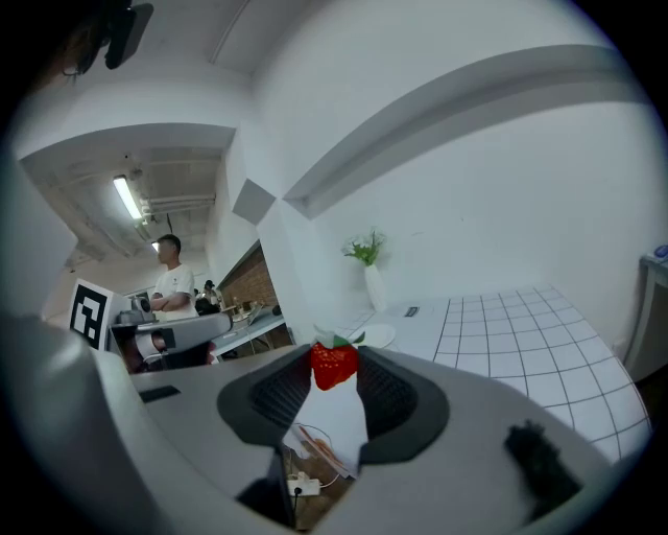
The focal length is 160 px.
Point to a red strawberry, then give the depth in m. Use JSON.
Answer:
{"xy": [335, 364], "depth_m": 0.097}

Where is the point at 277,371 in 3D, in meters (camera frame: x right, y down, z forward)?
(-0.030, 0.053, 0.068)

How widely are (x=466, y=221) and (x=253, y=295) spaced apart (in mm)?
2247

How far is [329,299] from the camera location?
870mm

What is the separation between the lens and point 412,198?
0.50 metres

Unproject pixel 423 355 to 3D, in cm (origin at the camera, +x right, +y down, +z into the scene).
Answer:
(19.3, 19.9, 29.6)

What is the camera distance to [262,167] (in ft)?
2.42

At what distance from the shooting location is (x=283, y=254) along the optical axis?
830 millimetres

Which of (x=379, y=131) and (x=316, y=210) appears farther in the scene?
(x=316, y=210)

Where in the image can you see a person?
[170, 279]

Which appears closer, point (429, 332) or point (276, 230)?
point (429, 332)

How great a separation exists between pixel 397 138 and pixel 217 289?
5635 millimetres

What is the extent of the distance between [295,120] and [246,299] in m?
2.37

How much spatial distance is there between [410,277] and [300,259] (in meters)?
0.53

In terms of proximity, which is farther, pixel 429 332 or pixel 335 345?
pixel 429 332

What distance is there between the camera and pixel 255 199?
78.6cm

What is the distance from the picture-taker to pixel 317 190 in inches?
30.85

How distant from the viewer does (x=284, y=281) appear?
2.922ft

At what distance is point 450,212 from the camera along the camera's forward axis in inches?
17.16
